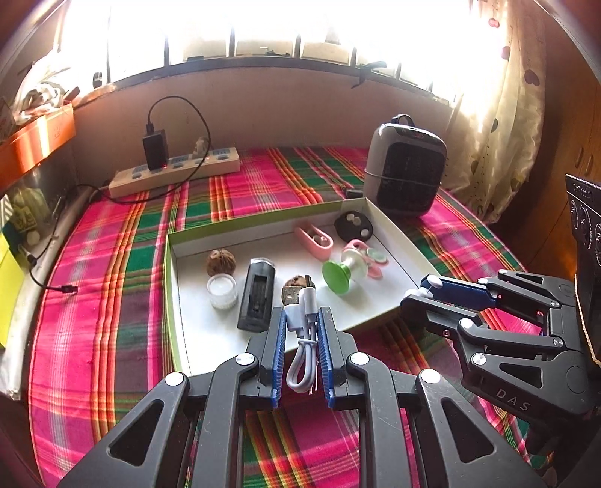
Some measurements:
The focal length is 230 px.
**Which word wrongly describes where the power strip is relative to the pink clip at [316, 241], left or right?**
Right

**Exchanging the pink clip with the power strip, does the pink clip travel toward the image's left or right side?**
Left

